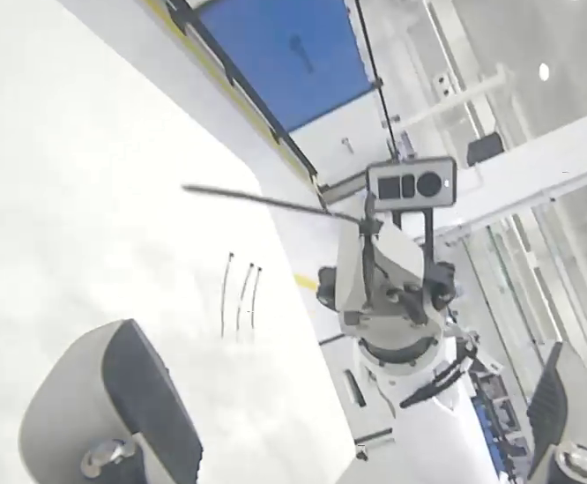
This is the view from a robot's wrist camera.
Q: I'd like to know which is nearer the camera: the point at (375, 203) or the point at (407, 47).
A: the point at (375, 203)
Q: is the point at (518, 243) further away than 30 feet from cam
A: no
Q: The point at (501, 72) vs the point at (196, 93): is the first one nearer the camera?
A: no
